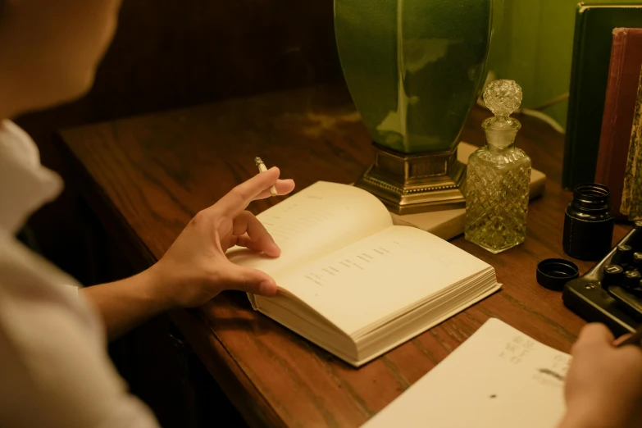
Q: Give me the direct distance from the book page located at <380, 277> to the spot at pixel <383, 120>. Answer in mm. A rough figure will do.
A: 204
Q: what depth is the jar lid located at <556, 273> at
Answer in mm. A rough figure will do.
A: 890
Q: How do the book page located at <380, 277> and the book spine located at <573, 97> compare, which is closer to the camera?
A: book page
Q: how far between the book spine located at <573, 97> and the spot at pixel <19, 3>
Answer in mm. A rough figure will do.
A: 564
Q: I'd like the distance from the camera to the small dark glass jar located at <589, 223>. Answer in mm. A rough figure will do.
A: 899
